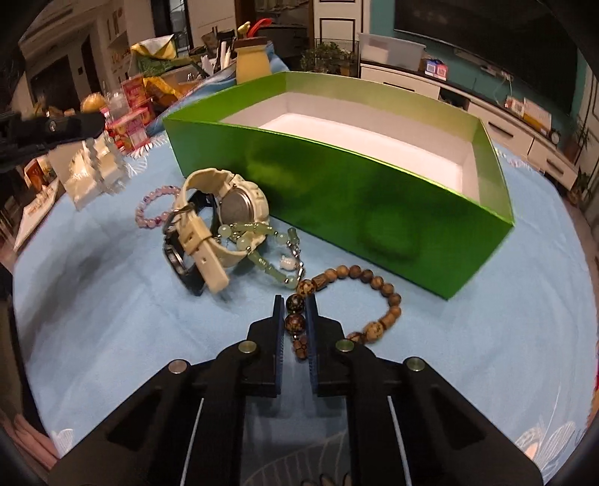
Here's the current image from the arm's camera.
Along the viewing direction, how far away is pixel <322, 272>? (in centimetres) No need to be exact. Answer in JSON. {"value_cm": 15}
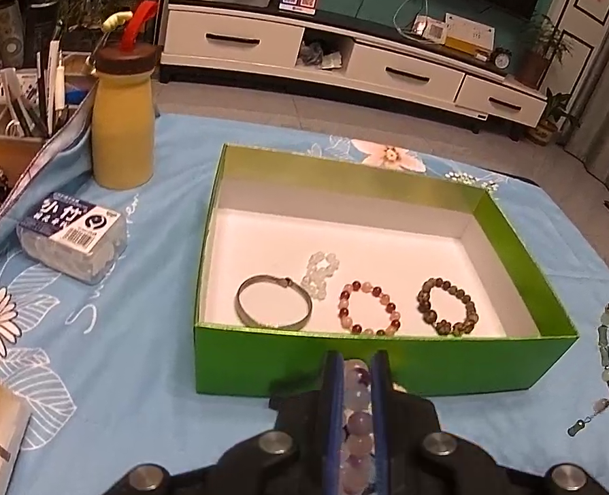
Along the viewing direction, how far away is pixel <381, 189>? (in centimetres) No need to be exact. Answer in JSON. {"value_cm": 41}
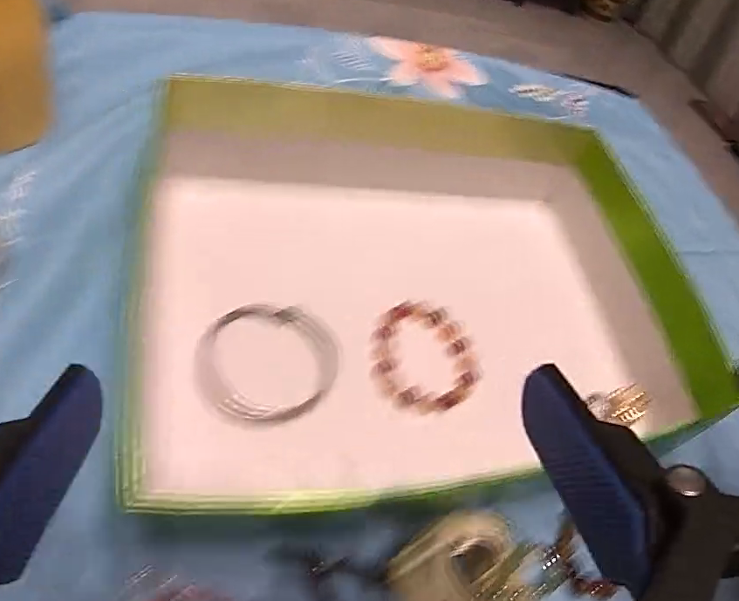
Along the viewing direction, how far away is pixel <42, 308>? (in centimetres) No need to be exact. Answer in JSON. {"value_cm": 22}
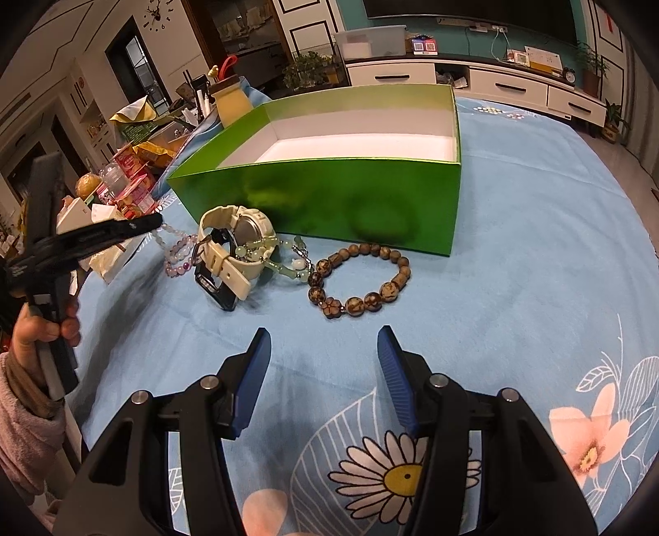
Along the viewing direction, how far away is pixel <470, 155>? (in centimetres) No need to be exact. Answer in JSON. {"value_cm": 24}
